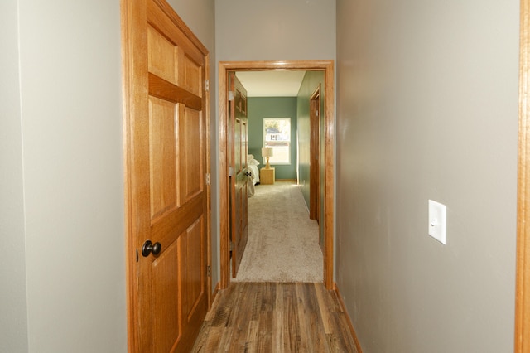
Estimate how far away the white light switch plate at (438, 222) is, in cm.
112.0
